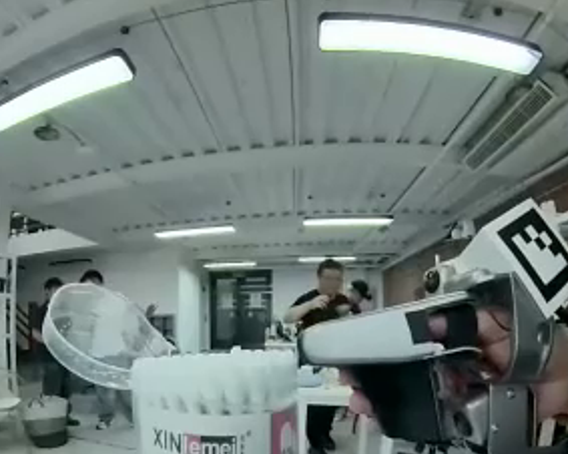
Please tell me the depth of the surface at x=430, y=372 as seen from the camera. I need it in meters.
around 0.17 meters
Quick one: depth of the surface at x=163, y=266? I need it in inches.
around 210 inches
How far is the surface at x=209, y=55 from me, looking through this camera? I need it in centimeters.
around 203 centimeters
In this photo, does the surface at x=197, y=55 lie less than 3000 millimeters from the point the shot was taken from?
yes
